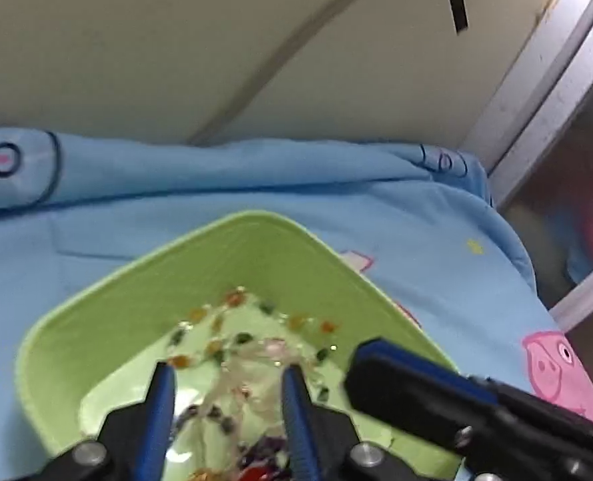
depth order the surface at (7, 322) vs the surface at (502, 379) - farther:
the surface at (502, 379)
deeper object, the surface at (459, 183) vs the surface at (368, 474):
the surface at (459, 183)
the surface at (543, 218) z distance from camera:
527 millimeters
